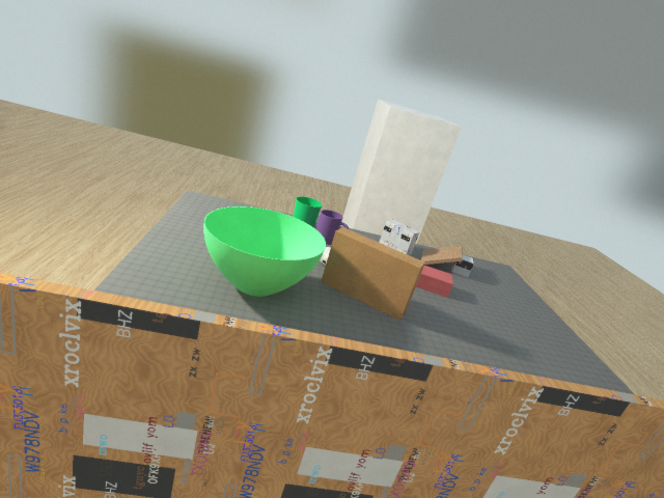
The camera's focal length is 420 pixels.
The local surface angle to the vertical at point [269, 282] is 30 deg.
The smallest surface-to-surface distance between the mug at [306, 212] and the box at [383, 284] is 26.6 centimeters.
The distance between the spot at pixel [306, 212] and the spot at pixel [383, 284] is 41.2 centimeters.
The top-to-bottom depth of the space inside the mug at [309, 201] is 8.2 centimeters.
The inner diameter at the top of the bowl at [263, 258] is 25.2 centimeters.
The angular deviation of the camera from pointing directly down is 67 deg.
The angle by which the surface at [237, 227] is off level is 66 deg.
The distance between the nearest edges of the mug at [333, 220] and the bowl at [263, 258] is 23.7 centimeters.
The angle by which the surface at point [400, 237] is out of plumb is 0 deg.
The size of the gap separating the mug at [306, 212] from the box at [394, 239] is 21.6 centimeters.
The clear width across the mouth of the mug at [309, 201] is 8.0 centimeters.
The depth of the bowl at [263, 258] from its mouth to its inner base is 13.3 centimeters.
